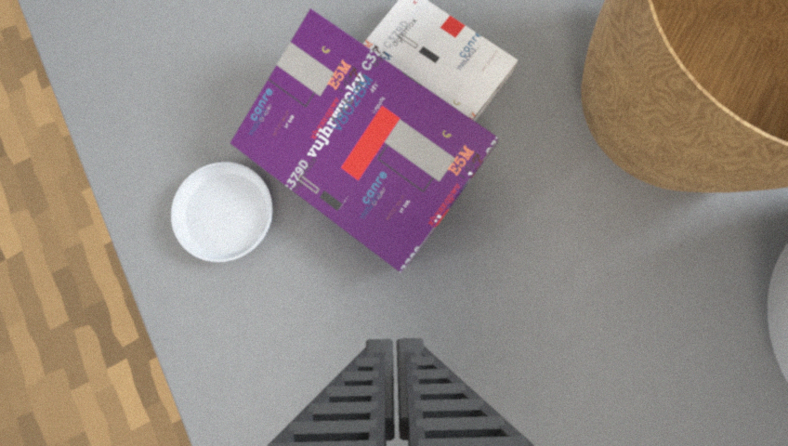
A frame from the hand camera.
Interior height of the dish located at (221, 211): 0.8 cm
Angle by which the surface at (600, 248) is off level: 0 deg
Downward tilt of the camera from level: 80 deg
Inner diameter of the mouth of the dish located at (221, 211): 6.4 cm
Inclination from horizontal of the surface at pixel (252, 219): 0 deg
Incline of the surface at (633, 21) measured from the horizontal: 89 deg
